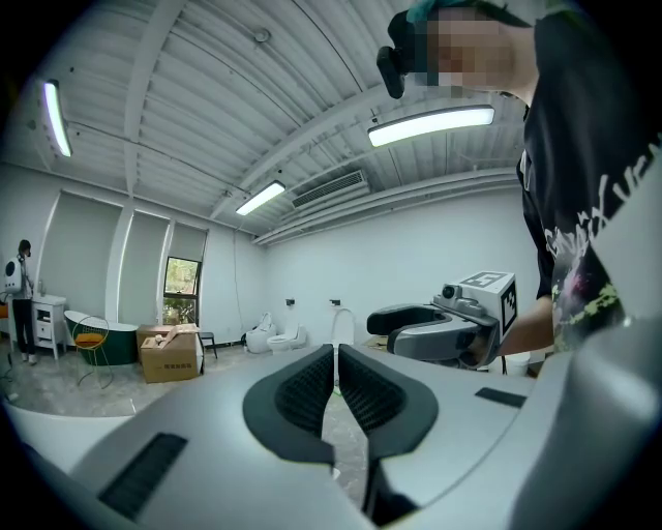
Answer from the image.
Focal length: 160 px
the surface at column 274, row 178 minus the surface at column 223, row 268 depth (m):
-1.06
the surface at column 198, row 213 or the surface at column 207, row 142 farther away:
surface at column 198, row 213
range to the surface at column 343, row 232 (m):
2.92
